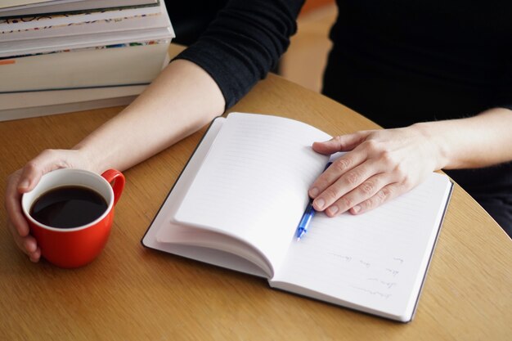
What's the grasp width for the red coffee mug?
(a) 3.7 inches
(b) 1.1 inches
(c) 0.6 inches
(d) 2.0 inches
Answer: (a) 3.7 inches
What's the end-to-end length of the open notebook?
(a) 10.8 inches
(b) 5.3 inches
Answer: (a) 10.8 inches
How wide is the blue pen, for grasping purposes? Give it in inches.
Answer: 0.4 inches
